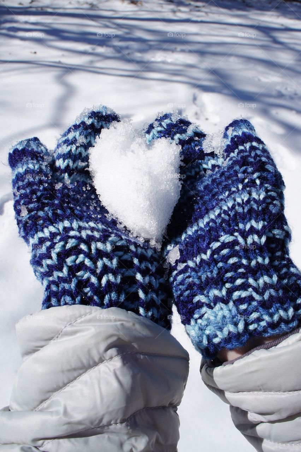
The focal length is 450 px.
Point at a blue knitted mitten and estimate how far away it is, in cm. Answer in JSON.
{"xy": [81, 229], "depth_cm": 35.2}
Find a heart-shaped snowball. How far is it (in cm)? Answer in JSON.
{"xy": [136, 178], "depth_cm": 38.1}
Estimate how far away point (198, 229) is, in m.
0.375
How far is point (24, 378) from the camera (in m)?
0.303
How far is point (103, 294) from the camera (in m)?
0.333
